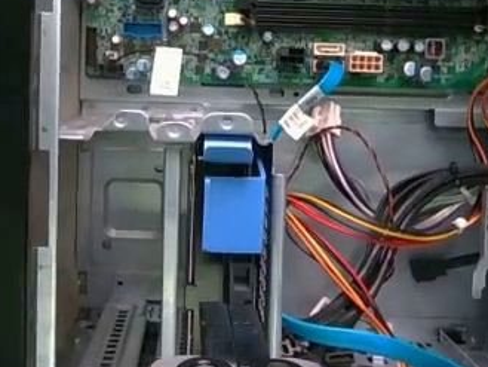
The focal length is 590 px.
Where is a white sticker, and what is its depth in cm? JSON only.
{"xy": [168, 58], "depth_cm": 28.5}
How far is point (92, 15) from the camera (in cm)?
34.1
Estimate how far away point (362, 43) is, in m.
0.337
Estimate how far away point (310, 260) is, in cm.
35.6
